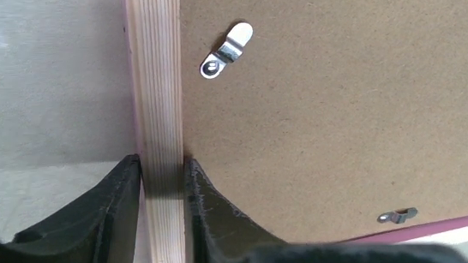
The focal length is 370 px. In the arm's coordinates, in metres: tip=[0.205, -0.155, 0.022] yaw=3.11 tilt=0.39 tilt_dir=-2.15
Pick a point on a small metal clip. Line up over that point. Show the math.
Small metal clip: at (225, 56)
Going straight down, the gripper lands at: (161, 164)
Offset right in the image ≈ 0.025 m
Offset up in the image ≈ 0.044 m
Image right, in the arm's axes = (cos(yaw), sin(yaw)) = (cos(3.11), sin(3.11)) = (-1.000, 0.032)
Image up, in the arm's axes = (-sin(yaw), cos(yaw)) = (-0.032, -1.000)
Move = offset right × image right + offset up × image up = 0.025 × (-1.000, 0.032) + 0.044 × (-0.032, -1.000) = (-0.026, -0.043) m
New position = tip + move = (0.205, -0.155) + (-0.026, -0.043) = (0.179, -0.198) m
Length of the move = √((-0.026)² + (-0.043)²) = 0.050 m
Lined up before the move (within 0.02 m)? 0.050 ≥ 0.02, so no
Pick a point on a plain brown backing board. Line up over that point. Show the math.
Plain brown backing board: at (366, 118)
Going straight down, the gripper lands at: (161, 164)
Offset right in the image ≈ 0.096 m
Offset up in the image ≈ 0.007 m
Image right, in the arm's axes = (cos(yaw), sin(yaw)) = (cos(3.11), sin(3.11)) = (-1.000, 0.032)
Image up, in the arm's axes = (-sin(yaw), cos(yaw)) = (-0.032, -1.000)
Move = offset right × image right + offset up × image up = 0.096 × (-1.000, 0.032) + 0.007 × (-0.032, -1.000) = (-0.096, -0.004) m
New position = tip + move = (0.205, -0.155) + (-0.096, -0.004) = (0.109, -0.159) m
Length of the move = √((-0.096)² + (-0.004)²) = 0.096 m
Lined up before the move (within 0.02 m)? 0.096 ≥ 0.02, so no
